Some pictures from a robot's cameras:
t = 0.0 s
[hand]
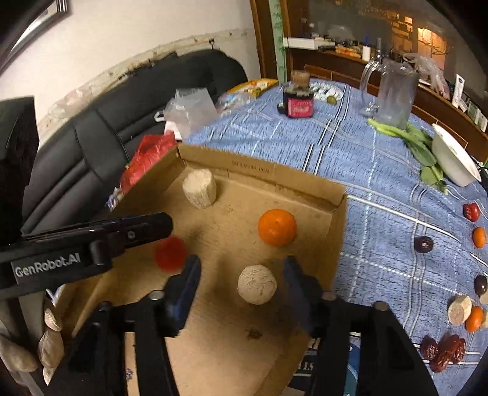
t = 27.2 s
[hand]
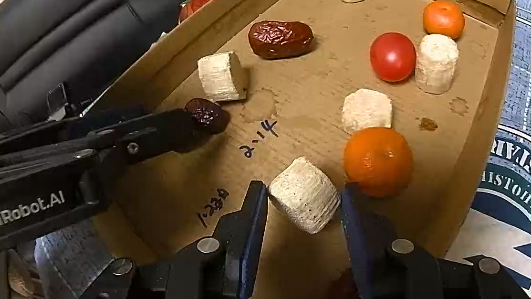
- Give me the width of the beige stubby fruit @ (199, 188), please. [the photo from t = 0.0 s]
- My estimate is 3.5 cm.
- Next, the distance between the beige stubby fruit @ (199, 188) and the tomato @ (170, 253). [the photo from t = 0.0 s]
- They're about 6.8 cm apart.
